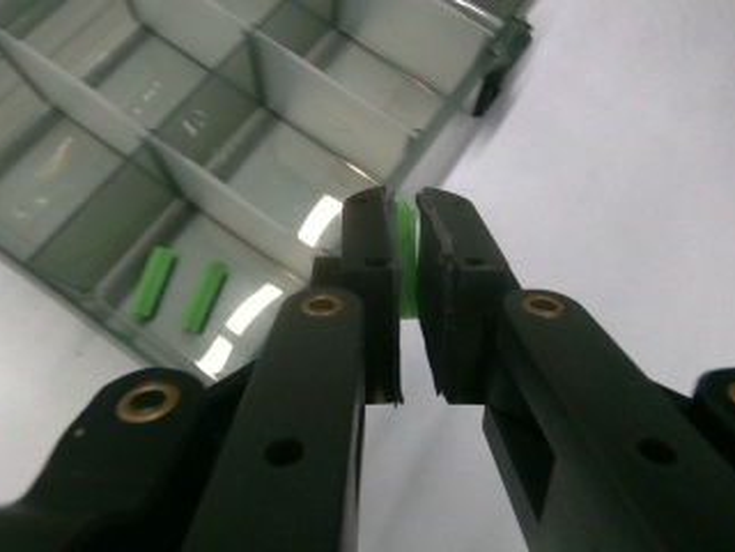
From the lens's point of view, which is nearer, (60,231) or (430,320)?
(430,320)

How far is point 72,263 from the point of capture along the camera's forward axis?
0.149 metres

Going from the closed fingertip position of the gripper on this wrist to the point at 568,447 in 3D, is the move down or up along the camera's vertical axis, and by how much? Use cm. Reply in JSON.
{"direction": "down", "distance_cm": 2.5}

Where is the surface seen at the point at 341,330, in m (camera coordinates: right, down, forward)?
(-0.004, 0.008, 0.075)

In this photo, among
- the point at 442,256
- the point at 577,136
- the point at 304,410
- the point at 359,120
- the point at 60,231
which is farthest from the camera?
the point at 577,136

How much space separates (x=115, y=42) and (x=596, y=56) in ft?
0.669

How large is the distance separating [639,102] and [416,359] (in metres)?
0.153

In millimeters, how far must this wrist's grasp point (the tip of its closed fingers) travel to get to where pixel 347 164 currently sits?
94

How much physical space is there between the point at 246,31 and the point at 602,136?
0.149 m

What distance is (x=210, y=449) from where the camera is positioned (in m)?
0.065

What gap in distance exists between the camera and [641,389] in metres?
0.062

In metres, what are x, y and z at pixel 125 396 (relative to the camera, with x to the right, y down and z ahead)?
(-0.031, 0.015, 0.064)

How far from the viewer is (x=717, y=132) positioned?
216 mm

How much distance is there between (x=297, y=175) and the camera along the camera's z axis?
0.624 ft

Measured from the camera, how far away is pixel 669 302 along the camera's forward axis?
19.1 cm

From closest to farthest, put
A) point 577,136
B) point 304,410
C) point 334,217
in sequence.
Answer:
point 304,410, point 334,217, point 577,136

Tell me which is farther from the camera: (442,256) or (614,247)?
(614,247)

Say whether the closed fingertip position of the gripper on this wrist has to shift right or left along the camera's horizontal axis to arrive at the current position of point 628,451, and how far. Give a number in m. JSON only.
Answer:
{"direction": "right", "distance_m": 0.022}

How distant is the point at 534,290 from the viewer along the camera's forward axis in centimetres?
8.4

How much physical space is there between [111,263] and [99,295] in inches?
0.46

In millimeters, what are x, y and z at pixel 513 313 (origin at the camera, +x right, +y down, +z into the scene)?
(23, 6, 78)

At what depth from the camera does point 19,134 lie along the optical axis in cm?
18.4

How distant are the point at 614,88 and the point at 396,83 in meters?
0.098

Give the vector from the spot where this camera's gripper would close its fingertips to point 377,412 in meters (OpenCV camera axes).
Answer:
(-0.003, 0.051, 0.061)

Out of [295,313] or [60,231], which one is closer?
[295,313]

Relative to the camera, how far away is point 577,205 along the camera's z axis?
0.199 m

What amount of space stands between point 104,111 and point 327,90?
0.068 m
